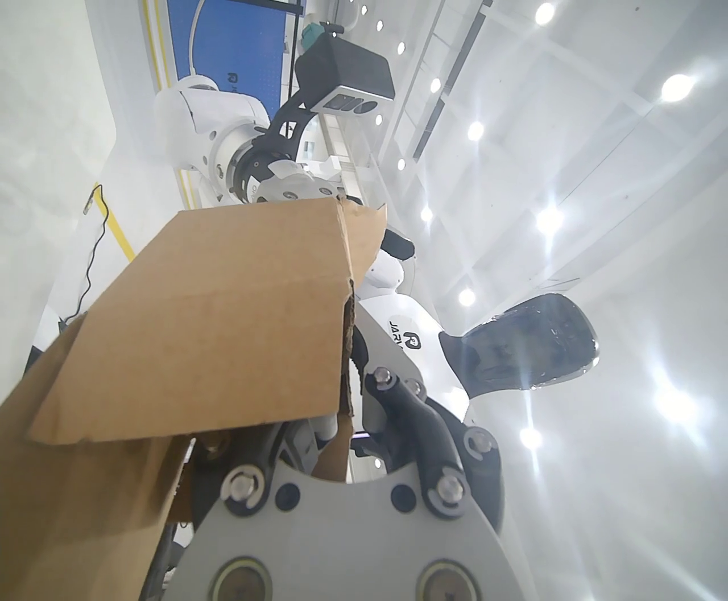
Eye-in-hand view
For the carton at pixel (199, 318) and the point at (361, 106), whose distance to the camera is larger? the point at (361, 106)
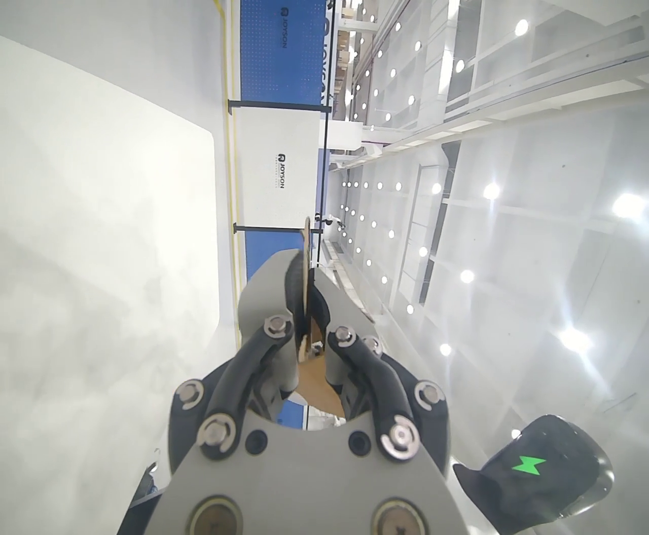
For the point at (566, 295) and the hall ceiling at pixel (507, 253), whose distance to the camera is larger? the hall ceiling at pixel (507, 253)
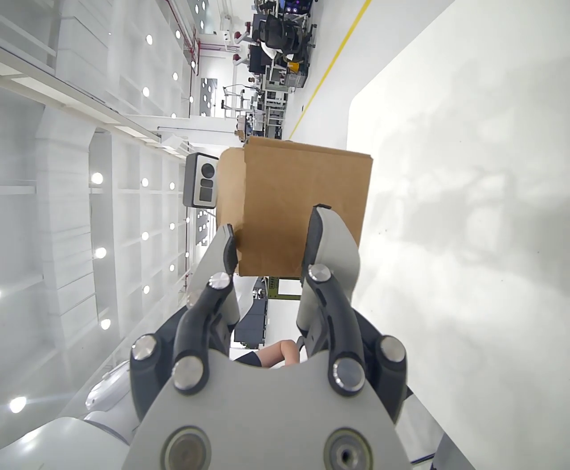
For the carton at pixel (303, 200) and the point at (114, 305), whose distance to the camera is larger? the point at (114, 305)
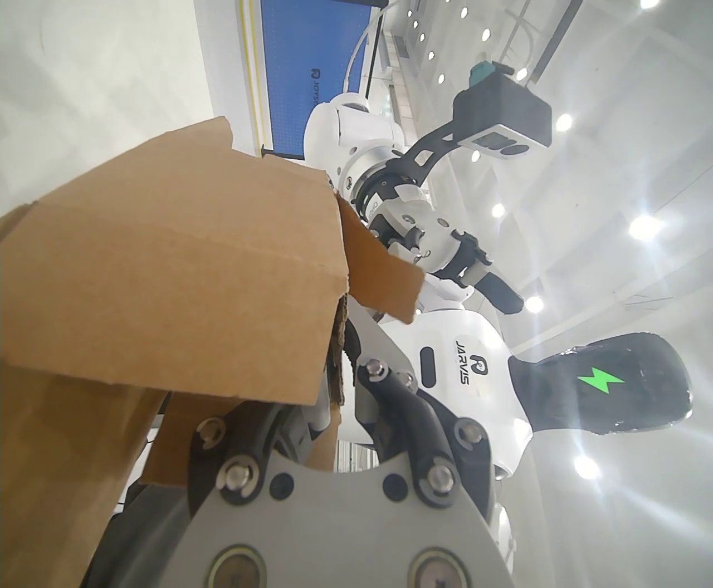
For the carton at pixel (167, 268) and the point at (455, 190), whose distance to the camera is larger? the point at (455, 190)
